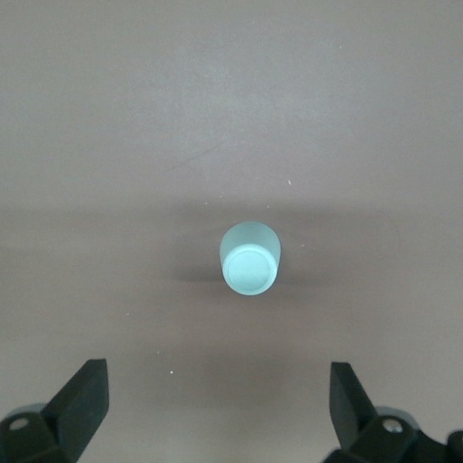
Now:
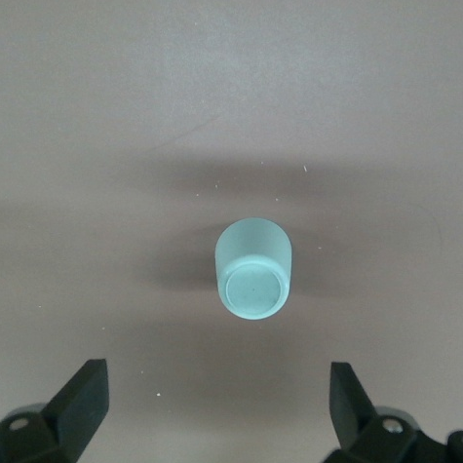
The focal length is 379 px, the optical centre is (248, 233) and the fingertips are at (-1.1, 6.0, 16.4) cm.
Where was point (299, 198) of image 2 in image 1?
[286, 205]
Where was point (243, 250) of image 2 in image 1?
[242, 241]
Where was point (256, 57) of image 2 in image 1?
[251, 99]
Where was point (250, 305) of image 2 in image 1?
[246, 283]
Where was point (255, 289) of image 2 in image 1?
[251, 270]
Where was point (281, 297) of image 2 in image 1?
[270, 277]
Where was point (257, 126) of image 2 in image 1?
[252, 150]
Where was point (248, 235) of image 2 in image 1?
[245, 231]
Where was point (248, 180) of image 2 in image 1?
[245, 192]
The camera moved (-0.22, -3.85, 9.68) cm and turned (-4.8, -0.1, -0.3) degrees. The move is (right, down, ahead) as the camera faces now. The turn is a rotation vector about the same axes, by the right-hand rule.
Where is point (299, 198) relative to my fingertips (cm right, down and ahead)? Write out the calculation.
Match in image 1: (286, 205)
Lens distortion: small
Corrected for the turn = (286, 205) rotated by (4.8, 0.1, 0.3) degrees = (287, 173)
Shift in y = 173 - 198 = -25 px
Pixels from centre = 173 - 233 = -60 px
Depth = (focal length * move down - pixels from centre * move ahead) / shift = (379 * (-3.85) - (-60) * 9.68) / (-25) = (-1459.15 - (-580.8)) / (-25) = -878.35 / (-25) = 35.1 cm
Right of the camera = (x - centre x) * depth / focal length = (299 - 248) * 35.1 / 379 = 4.7 cm
Down from the camera = (y - centre y) * depth / focal length = (198 - 233) * 35.1 / 379 = -3.2 cm
From the fingertips = (right, down, depth) - fingertips = (4.7, -3.2, 35.1) - (-1.1, 6.0, 16.4) = (5.8, -9.2, 18.7) cm
If I closed now, would that point be between the fingertips? no
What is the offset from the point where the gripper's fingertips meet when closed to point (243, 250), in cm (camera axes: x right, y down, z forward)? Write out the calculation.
Match in image 1: (242, 241)
Lens distortion: small
Corrected for the turn = (242, 241) rotated by (4.8, 0.1, 0.3) degrees = (243, 209)
Shift in y = 209 - 250 = -41 px
Pixels from centre = 209 - 233 = -24 px
Depth = (focal length * move down - pixels from centre * move ahead) / shift = (379 * (-3.85) - (-24) * 9.68) / (-41) = (-1459.15 - (-232.32)) / (-41) = -1226.83 / (-41) = 29.9 cm
Right of the camera = (x - centre x) * depth / focal length = (243 - 248) * 29.9 / 379 = -0.4 cm
Down from the camera = (y - centre y) * depth / focal length = (250 - 233) * 29.9 / 379 = 1.3 cm
From the fingertips = (right, down, depth) - fingertips = (-0.4, 1.3, 29.9) - (-1.1, 6.0, 16.4) = (0.7, -4.7, 13.5) cm
If I closed now, would that point be between the fingertips? no
